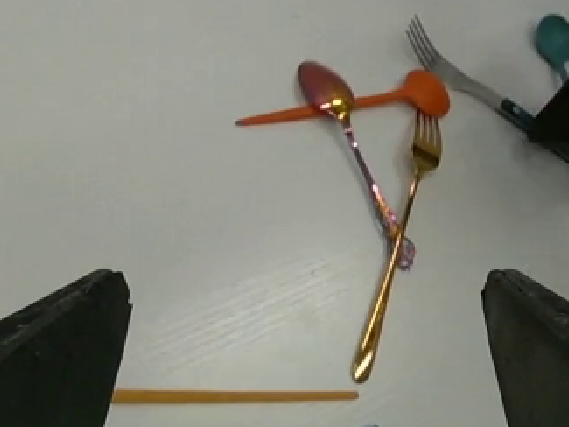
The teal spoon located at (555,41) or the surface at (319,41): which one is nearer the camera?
The surface at (319,41) is the nearer one.
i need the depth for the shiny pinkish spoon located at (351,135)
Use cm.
46.6 cm, roughly.
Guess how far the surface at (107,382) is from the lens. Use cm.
Estimated at 14.1 cm.
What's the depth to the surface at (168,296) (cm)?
39.3 cm from the camera.
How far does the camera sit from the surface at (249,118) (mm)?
The camera is 454 mm from the surface at (249,118).
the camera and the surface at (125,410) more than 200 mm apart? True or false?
True.
